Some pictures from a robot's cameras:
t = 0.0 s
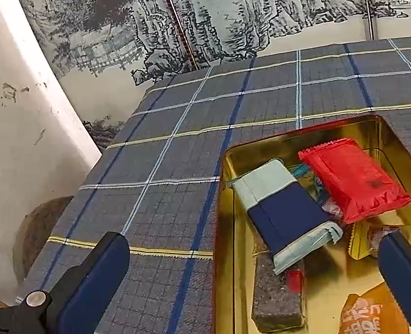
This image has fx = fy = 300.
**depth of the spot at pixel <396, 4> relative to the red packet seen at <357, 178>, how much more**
My estimate is 12.8 inches.

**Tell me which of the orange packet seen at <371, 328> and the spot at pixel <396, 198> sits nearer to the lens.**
The orange packet seen at <371, 328> is nearer the lens.

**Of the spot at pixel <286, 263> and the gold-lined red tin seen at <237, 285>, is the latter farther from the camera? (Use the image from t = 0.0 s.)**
Yes

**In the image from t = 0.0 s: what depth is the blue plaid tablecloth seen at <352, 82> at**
16.6 inches from the camera.

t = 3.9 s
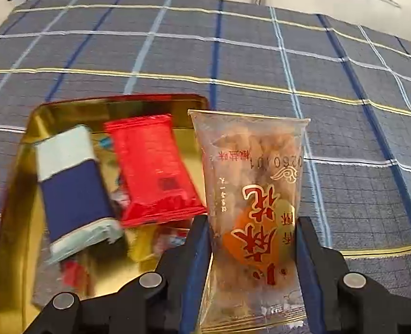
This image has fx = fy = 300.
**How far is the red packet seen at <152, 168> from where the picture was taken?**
8.8 inches, roughly.

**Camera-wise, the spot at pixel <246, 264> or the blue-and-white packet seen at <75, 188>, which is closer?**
The spot at pixel <246, 264>, by the look of it.

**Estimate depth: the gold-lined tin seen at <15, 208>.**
Around 8.2 inches.

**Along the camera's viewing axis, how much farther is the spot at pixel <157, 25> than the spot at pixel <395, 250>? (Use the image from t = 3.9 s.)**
About 8.3 inches.

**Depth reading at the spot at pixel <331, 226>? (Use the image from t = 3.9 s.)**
It's roughly 9.9 inches from the lens.

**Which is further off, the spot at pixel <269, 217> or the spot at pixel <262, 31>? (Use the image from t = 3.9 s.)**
The spot at pixel <262, 31>, by depth.

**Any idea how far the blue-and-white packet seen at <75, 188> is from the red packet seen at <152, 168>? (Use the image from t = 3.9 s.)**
2.5 inches

